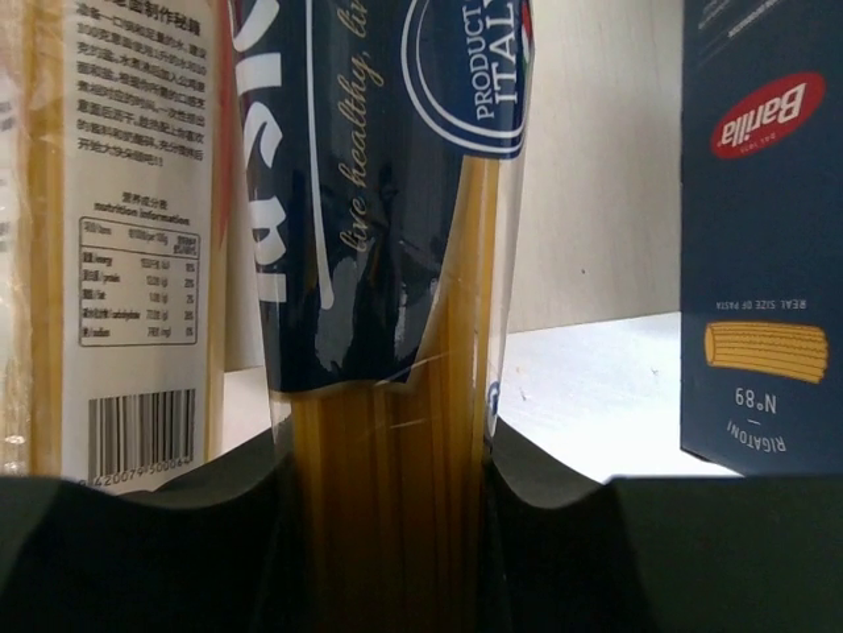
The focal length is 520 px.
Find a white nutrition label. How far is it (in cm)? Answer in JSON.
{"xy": [138, 58], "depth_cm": 13.0}
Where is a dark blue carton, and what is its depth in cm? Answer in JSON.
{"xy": [761, 82], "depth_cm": 13.8}
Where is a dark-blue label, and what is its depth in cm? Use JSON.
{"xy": [370, 98], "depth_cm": 7.2}
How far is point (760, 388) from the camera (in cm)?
13.7
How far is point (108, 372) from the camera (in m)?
0.123
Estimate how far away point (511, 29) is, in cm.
7.2
